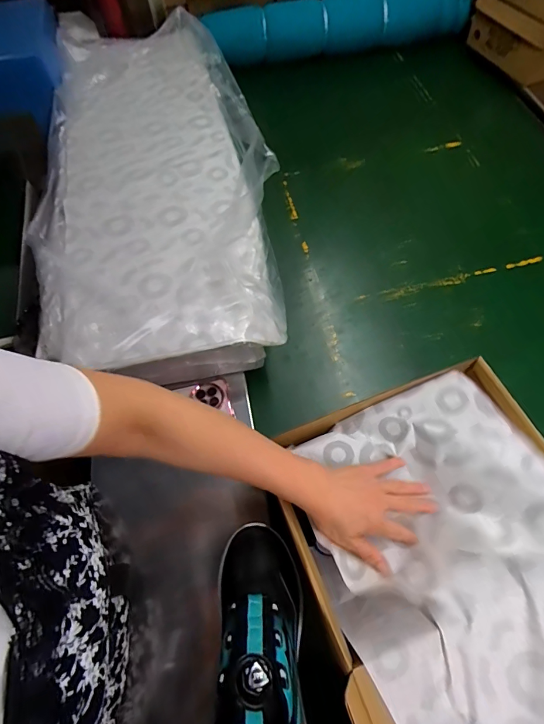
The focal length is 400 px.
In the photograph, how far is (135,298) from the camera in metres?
0.59

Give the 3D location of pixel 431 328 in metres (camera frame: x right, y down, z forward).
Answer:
(0.280, -0.058, 0.701)

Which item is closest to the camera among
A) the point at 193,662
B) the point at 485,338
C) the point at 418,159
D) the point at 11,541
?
the point at 11,541

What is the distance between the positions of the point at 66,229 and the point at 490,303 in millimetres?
740

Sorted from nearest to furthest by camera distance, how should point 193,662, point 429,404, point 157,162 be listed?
1. point 429,404
2. point 193,662
3. point 157,162

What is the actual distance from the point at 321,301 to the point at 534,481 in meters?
0.44

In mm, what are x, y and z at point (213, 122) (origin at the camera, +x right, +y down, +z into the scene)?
(-119, -487, 838)

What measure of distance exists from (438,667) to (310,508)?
0.605 feet

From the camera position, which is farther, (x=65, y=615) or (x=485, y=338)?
(x=485, y=338)

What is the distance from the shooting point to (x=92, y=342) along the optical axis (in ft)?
1.73

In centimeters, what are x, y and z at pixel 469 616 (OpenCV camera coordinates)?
(19.5, 25.1, 38.3)

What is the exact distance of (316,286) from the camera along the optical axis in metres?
0.76

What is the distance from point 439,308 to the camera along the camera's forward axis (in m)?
0.72

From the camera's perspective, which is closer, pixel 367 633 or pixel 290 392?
pixel 367 633

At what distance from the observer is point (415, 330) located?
700mm

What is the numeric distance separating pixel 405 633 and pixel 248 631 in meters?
0.15

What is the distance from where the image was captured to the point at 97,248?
648 millimetres

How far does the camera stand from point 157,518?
0.65 metres

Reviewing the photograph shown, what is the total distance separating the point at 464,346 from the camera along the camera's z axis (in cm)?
68.1

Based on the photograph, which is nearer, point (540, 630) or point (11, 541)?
point (11, 541)

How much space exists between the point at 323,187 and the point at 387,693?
910 mm

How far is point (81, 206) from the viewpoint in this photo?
2.236 feet

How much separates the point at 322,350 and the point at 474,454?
30.3cm
